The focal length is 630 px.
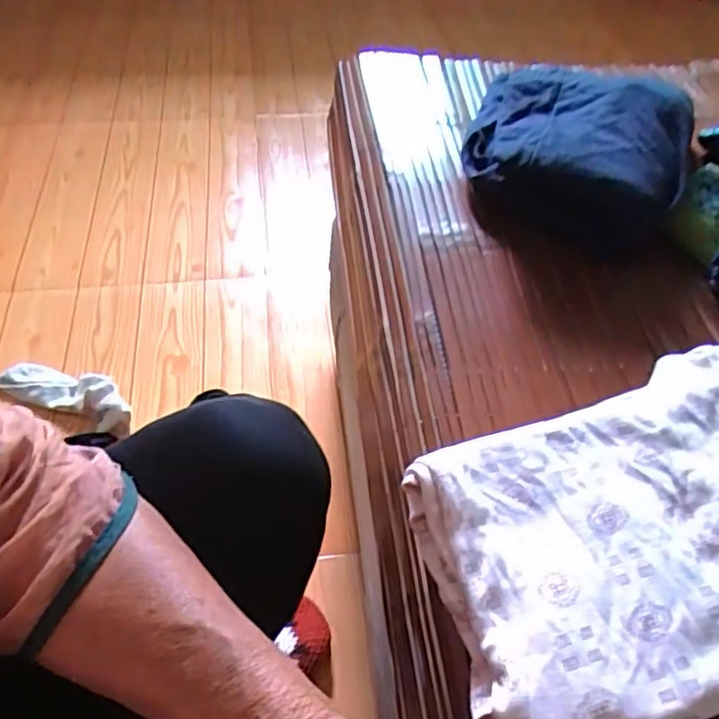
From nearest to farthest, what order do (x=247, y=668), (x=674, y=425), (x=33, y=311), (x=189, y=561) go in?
(x=247, y=668), (x=189, y=561), (x=674, y=425), (x=33, y=311)

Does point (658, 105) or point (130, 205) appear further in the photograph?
point (130, 205)

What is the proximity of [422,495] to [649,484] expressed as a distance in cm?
13.5

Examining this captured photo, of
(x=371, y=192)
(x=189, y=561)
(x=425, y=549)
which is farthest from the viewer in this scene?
(x=371, y=192)

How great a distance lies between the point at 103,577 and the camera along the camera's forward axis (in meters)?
0.275

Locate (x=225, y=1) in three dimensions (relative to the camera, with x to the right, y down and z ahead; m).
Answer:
(-0.409, -1.098, 1.943)

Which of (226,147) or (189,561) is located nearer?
(189,561)

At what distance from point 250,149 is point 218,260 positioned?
287 mm

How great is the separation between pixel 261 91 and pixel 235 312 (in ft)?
2.565

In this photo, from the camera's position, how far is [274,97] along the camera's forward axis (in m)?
1.582

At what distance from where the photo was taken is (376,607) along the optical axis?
68.5 centimetres

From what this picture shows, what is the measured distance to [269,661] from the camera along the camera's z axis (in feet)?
0.852

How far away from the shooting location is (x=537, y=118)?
1.760 ft

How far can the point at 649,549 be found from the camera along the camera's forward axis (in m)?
0.344

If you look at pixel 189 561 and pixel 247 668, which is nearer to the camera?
pixel 247 668

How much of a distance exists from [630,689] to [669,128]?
1.459ft

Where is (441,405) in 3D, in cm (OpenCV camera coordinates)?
(5.6, 3.2, 43.4)

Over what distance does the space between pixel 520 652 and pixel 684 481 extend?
0.480ft

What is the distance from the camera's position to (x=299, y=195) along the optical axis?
1425 millimetres

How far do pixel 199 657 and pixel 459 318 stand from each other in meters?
0.305

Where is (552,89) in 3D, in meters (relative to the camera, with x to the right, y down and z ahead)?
(0.169, -0.237, 0.555)

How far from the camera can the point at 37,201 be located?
1242 mm

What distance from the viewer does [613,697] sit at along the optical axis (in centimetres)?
29.8
